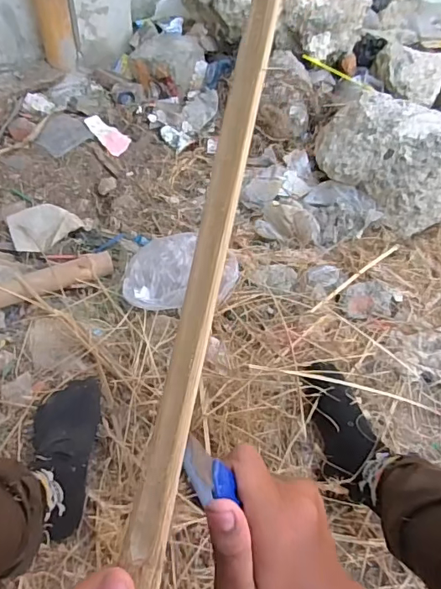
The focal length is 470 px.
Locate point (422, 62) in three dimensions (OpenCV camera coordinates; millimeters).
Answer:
(503, -577, 1216)

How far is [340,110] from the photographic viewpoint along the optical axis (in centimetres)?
117.0

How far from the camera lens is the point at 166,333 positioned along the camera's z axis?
34.10 inches

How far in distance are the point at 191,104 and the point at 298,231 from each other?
1.691 ft

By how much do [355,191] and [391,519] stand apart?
0.727 meters

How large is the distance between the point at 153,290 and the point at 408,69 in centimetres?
88.4

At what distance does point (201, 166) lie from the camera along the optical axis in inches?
46.47

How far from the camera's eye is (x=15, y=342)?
87.0 centimetres

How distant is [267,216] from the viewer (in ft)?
3.618

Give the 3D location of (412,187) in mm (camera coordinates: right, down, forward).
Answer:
(398, -222, 1012)

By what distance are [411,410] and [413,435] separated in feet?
0.187

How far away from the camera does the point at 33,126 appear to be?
3.919 feet

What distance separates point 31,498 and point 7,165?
875mm

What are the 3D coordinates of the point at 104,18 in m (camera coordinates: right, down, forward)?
(-0.322, -0.762, 1.303)

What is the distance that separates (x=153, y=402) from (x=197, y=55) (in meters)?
0.990

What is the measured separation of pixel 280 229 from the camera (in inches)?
42.13

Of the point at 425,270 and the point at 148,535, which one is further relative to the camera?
the point at 425,270

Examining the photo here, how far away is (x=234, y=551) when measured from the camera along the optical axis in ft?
0.845

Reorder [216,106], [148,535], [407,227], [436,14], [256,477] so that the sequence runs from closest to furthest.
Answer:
[148,535]
[256,477]
[407,227]
[216,106]
[436,14]

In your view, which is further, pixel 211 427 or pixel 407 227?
pixel 407 227

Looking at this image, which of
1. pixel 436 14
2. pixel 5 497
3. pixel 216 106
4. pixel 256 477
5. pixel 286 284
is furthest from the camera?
pixel 436 14

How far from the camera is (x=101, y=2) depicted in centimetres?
126.7
